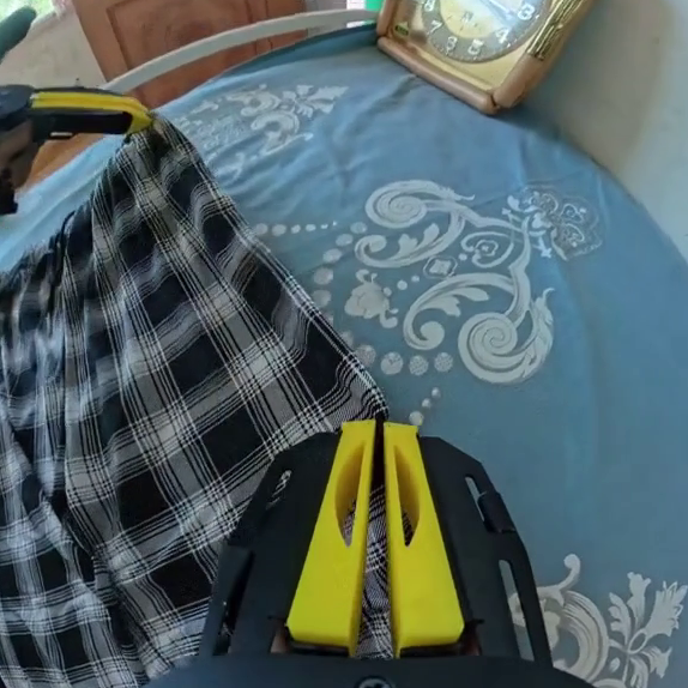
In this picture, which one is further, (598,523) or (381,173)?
(381,173)

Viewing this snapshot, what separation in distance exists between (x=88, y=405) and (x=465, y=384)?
291mm

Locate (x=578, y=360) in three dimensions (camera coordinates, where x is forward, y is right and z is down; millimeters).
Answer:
(223, 179, 3)

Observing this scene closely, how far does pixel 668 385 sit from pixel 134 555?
450 millimetres

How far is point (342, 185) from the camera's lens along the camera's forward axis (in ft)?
1.044

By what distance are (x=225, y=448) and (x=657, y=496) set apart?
1.073 ft

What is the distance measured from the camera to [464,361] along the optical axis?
0.228m

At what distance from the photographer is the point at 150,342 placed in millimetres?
248

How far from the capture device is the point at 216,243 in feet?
0.923

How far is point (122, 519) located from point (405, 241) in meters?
0.306

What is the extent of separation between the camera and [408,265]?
0.881ft

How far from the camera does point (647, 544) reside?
0.153m

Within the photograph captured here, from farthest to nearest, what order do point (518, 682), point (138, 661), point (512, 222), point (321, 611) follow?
1. point (512, 222)
2. point (138, 661)
3. point (321, 611)
4. point (518, 682)

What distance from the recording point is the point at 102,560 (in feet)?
0.572

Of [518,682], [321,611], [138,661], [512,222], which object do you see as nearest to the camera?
[518,682]

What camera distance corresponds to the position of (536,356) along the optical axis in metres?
0.226

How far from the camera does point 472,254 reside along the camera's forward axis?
27.1 centimetres

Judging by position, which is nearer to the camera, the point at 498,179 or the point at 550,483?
the point at 550,483

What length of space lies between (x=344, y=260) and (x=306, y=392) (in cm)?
11.6

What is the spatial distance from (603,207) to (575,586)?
0.380 meters

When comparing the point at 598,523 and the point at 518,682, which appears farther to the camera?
the point at 598,523

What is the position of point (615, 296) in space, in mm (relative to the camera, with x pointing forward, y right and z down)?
(249, 242, -59)

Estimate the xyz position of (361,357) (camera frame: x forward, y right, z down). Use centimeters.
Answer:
(23.4, 1.2, 0.9)
